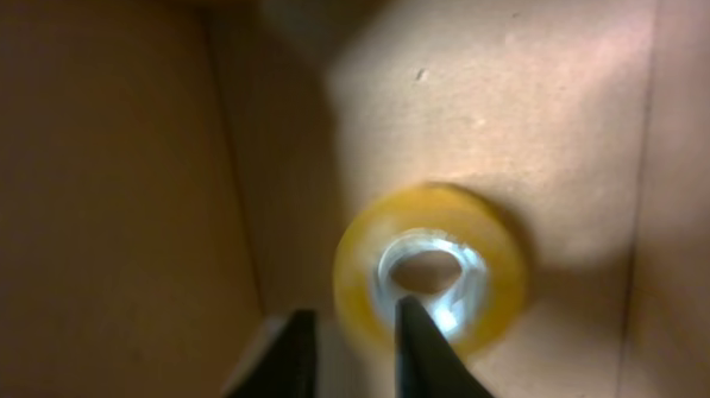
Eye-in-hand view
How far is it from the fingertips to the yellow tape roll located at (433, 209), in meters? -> 0.050
